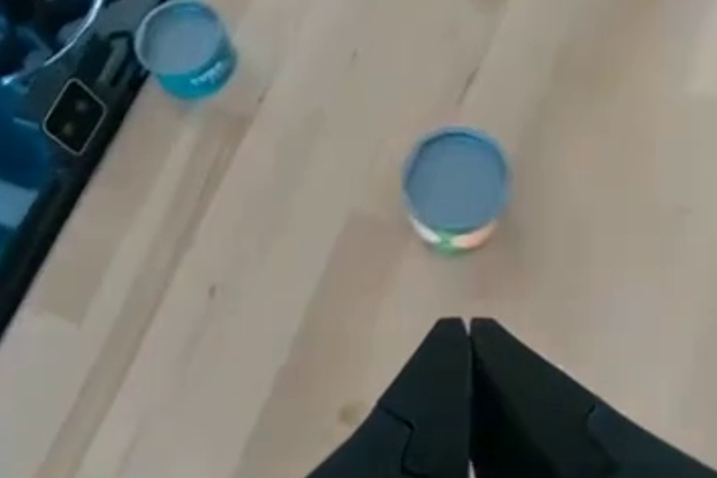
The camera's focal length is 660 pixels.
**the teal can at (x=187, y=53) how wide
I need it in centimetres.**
Probably around 7.3 cm.

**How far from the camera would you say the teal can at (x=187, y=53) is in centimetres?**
46.6 cm or so.

